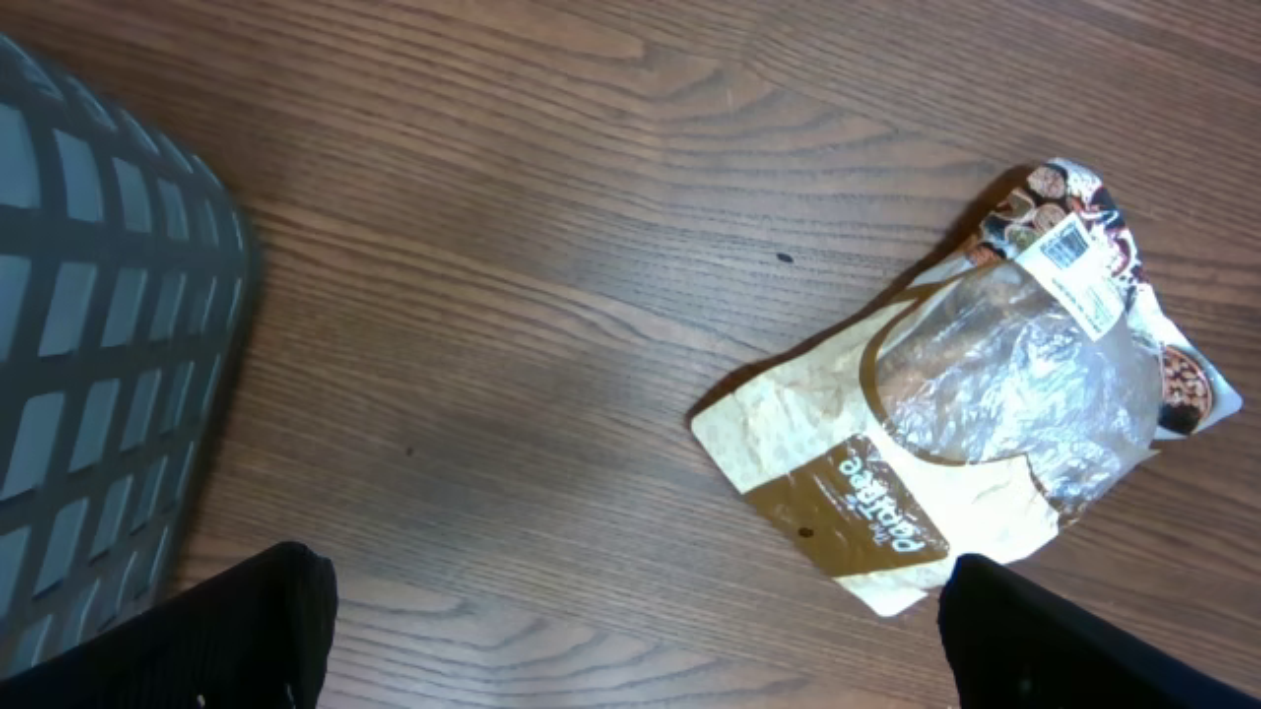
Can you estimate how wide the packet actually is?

Roughly 0.123 meters.

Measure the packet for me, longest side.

Roughly 0.201 meters.

